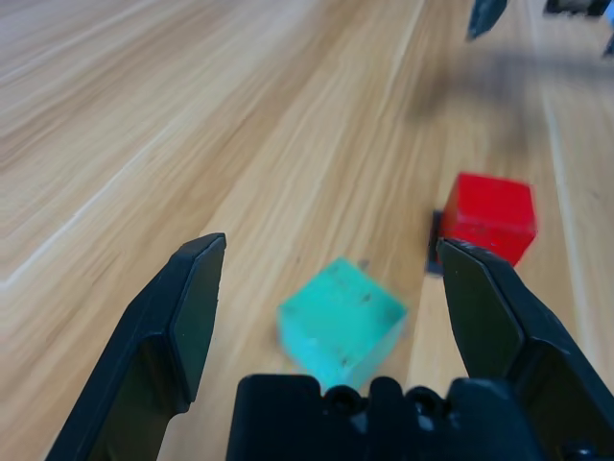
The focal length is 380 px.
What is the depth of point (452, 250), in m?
0.114
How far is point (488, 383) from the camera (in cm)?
6.4
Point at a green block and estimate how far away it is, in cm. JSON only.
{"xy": [340, 326], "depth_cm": 15.3}
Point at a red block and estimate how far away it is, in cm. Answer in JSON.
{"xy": [489, 213], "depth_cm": 19.5}
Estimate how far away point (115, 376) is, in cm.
6.8
